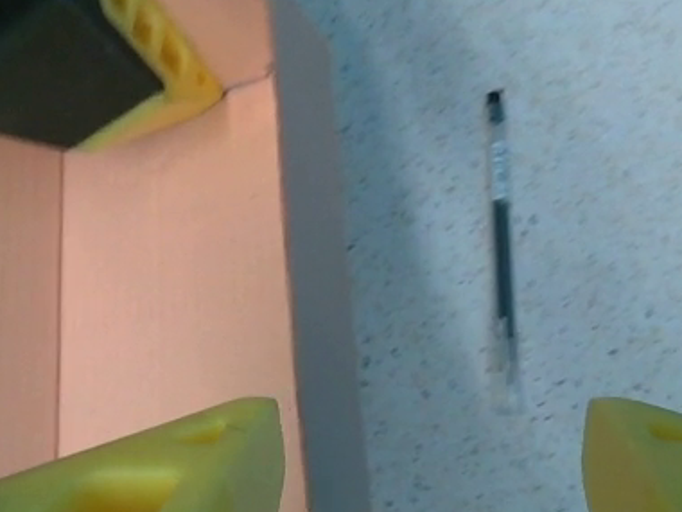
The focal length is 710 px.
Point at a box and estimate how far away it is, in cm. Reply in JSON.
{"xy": [51, 302], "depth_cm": 20.6}
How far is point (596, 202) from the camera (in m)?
0.348
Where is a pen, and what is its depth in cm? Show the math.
Position in the image: (505, 342)
Opposite edges: (499, 90), (506, 401)
Size in the image = √((506 - 499)² + (401 - 90)²) = 311 px
Real size ≈ 13.8 cm
Depth = focal length · real size / size in the image = 710 · 13.8 / 311 = 31.5 cm
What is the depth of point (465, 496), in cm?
27.2
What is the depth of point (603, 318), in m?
0.330
